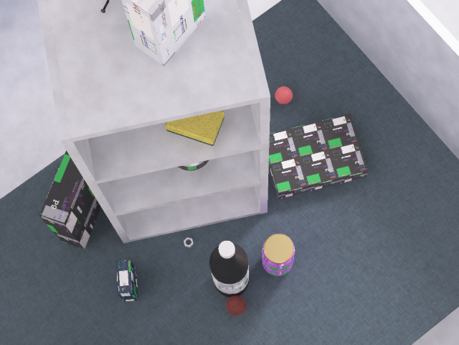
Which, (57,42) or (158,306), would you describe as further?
(158,306)

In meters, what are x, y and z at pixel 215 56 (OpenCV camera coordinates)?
(-0.021, -0.178, 1.412)

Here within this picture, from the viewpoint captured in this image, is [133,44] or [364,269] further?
[364,269]

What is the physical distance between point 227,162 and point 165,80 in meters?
0.44

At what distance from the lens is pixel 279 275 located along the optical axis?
1973 mm

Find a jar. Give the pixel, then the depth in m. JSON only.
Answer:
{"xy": [278, 254], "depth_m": 1.866}

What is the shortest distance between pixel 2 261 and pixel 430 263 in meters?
0.93

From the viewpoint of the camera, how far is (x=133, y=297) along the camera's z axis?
6.388 ft

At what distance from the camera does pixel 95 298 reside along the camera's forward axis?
1982 millimetres

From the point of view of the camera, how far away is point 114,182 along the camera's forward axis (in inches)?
71.41

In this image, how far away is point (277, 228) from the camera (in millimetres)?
2016

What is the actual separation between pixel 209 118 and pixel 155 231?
1.614 ft

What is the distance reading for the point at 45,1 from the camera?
145.0 cm

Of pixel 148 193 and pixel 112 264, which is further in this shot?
pixel 112 264

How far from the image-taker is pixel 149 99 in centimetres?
139.4

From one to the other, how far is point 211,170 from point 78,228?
318 millimetres

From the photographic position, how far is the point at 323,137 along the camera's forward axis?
2.03 metres

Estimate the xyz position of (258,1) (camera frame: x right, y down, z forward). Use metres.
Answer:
(0.097, -0.567, 3.066)
